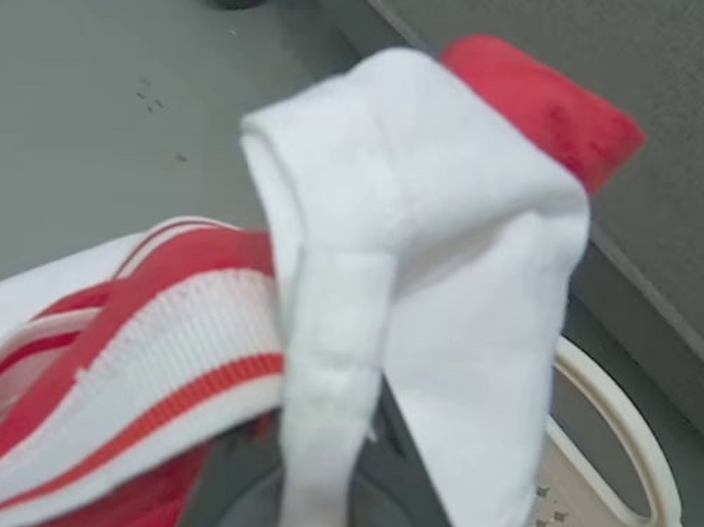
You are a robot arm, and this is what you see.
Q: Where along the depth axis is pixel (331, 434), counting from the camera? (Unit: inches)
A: 3.2 inches
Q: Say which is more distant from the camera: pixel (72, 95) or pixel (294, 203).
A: pixel (72, 95)
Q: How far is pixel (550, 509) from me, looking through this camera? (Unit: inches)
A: 12.4 inches
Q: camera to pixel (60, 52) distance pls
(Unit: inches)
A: 22.2 inches
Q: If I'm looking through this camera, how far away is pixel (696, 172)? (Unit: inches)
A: 13.3 inches
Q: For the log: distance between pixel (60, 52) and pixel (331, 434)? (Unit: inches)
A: 22.4 inches
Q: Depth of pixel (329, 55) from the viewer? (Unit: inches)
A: 24.4 inches
